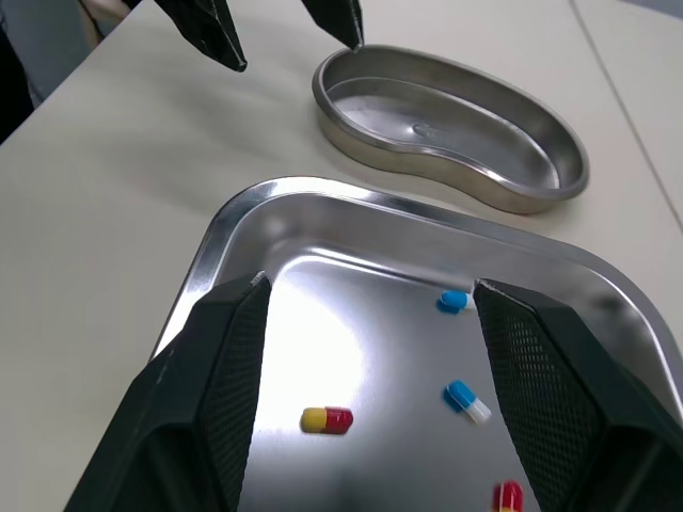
What depth does the camera see the red-yellow capsule at (326, 419) at? Use millimeters. Answer: Depth: 153 mm.
What's the depth of the blue-white capsule at (465, 397) in this frame? Use millimeters. Answer: Depth: 174 mm.
I want to know how far the point at (426, 244) is from the camera. Use millimeters. Answer: Its depth is about 198 mm.
depth from camera for the point at (406, 396)
Use millimeters. Answer: Estimated at 172 mm.
Is the point at (540, 485) nearer to the point the photo was taken from than the point at (85, 347)? Answer yes or no. Answer: yes
